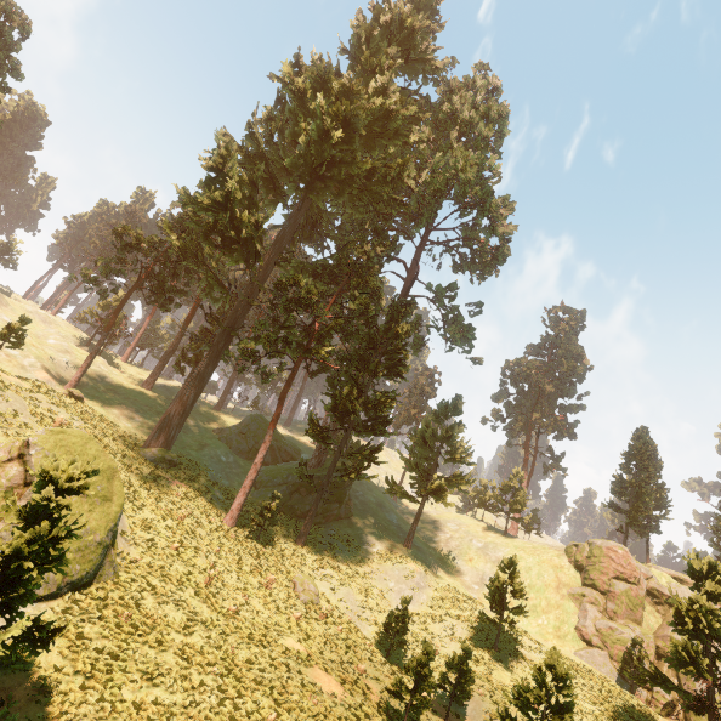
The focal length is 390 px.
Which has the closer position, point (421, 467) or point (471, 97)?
point (421, 467)

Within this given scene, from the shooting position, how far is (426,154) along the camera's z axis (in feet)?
140

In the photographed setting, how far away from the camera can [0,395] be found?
772 inches

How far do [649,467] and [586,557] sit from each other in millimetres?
15647

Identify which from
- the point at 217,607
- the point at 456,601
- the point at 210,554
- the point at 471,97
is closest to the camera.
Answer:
the point at 217,607

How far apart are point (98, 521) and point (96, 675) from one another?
5.25 meters

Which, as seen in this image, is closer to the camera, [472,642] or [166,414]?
[472,642]

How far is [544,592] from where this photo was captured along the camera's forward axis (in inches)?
1464

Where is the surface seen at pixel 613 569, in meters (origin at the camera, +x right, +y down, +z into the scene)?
(23.76, 19.67, 35.81)

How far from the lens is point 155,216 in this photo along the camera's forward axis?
261ft

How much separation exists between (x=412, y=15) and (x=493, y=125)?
51.2 ft

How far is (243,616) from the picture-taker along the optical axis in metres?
18.1

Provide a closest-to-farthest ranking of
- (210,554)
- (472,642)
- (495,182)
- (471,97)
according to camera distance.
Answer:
(210,554) < (472,642) < (495,182) < (471,97)

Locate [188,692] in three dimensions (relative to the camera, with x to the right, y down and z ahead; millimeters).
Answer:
(-5639, 10922, 12660)

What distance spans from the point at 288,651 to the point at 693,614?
22.4m

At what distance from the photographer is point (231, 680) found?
14.0 meters

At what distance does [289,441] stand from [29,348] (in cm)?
2746

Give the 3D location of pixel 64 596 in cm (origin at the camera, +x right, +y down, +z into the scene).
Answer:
(-1012, 810, 1330)

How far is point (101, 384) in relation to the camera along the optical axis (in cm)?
4088

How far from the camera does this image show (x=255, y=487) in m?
38.3

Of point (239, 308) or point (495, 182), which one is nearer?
point (239, 308)

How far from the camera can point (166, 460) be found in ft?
102

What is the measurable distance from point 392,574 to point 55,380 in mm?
33728
